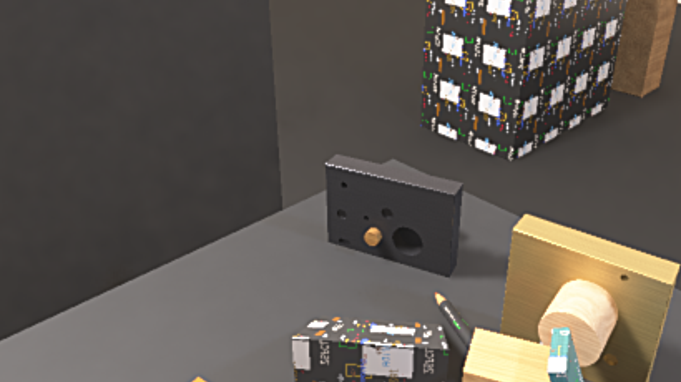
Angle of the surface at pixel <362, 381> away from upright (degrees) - 0°
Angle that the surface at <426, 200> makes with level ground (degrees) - 90°
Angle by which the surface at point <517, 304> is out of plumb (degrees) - 0°
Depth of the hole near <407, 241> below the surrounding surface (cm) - 2.0 centimeters
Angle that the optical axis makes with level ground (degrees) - 30°
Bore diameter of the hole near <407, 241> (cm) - 3.9 centimeters
